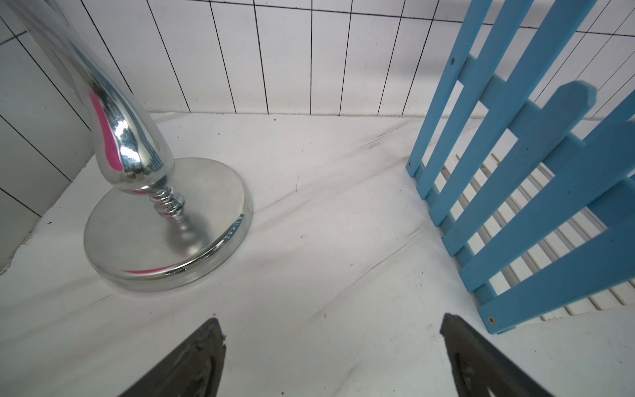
> How far in the gripper's pointing direction does the blue picket at (x=583, y=175) lie beyond the fingertips? [inches]
2.1 inches
> sideways move needed to align with the chrome scrolled stand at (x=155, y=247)? [inches]
5.9 inches to the left
> In the wrist-mounted camera's picture, how far above or below the tool's aim does the blue picket at (x=583, y=175) appear? [inches]
1.7 inches up
> Is the blue picket at (x=583, y=175) positioned to the left or right of the gripper in this frame?
right
> How much farther forward along the gripper's pointing direction is the chrome scrolled stand than the fingertips? [inches]
3.7 inches
